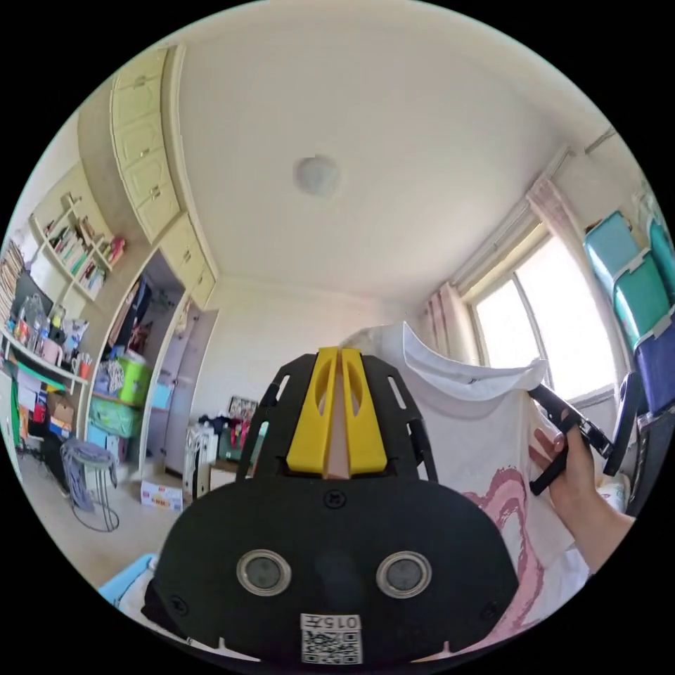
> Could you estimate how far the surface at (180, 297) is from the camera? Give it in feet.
Roughly 6.0 ft
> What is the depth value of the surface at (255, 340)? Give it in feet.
Roughly 7.7 ft
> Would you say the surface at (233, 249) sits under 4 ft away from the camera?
Nope
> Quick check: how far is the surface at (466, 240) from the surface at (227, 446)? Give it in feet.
Roughly 11.4 ft
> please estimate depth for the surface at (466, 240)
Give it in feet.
Roughly 6.3 ft
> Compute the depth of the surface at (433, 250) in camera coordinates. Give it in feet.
Roughly 7.0 ft
